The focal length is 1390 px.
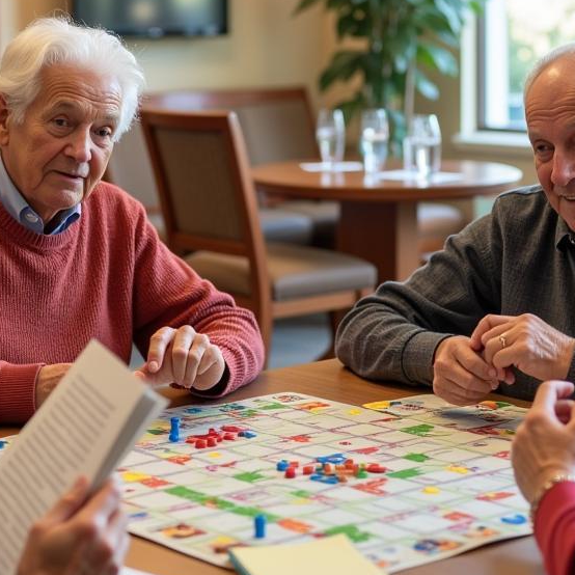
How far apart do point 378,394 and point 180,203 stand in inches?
113

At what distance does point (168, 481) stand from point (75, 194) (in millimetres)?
719

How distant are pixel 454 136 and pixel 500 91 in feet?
1.06

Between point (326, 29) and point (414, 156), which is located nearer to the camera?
point (414, 156)

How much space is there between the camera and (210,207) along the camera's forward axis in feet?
15.3

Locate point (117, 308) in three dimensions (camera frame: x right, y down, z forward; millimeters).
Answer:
(-277, 34, 2281)

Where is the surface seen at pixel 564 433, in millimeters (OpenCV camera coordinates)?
(275, 145, 1392)

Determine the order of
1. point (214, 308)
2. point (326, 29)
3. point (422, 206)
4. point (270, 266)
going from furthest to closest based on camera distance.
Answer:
point (326, 29), point (422, 206), point (270, 266), point (214, 308)

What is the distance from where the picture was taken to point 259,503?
59.5 inches

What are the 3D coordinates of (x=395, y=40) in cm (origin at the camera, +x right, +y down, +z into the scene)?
(51, -115, 643)

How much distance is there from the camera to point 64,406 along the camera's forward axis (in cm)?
137

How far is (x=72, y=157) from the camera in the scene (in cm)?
216

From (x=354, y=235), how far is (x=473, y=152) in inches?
80.6

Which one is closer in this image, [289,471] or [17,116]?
[289,471]

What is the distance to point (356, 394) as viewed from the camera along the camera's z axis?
2.03 metres

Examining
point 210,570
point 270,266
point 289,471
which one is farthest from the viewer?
point 270,266

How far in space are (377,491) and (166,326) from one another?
0.80 meters

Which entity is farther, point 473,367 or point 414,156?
point 414,156

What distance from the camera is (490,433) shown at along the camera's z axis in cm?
181

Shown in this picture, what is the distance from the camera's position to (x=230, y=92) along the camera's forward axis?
280 inches

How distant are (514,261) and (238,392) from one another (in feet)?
1.59

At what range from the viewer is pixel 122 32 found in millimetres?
6825

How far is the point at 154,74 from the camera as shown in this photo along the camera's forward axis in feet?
23.2
